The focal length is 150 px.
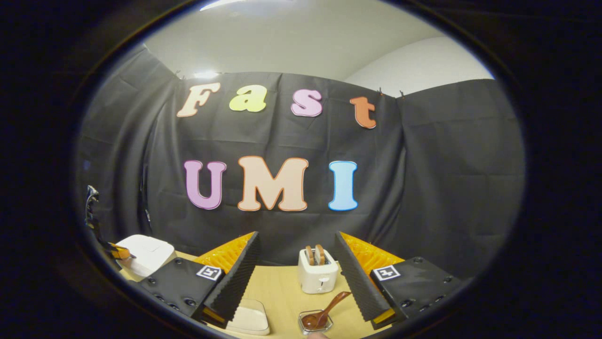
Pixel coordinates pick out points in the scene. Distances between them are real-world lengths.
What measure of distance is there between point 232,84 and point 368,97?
1.075m

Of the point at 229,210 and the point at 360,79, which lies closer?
the point at 229,210

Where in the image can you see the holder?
[303, 323]

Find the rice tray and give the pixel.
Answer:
[248,318]

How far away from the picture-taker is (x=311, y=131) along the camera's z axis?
88.6 cm

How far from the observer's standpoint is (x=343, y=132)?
919 mm

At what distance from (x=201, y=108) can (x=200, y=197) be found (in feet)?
2.022

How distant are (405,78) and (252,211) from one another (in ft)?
7.011

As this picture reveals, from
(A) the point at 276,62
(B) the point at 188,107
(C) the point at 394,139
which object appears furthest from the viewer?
(A) the point at 276,62

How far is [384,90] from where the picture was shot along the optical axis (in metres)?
1.436

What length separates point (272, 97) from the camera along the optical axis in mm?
853

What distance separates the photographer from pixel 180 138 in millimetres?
688

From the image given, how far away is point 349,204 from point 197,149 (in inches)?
36.84

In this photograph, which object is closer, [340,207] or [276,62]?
[340,207]

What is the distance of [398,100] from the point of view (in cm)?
109.9

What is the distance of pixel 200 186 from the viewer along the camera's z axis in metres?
0.708

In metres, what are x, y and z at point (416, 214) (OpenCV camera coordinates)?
(0.712, 0.290, 0.707)

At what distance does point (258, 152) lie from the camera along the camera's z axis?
799mm

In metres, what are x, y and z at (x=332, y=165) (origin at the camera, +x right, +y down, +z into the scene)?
(0.182, -0.044, 0.855)
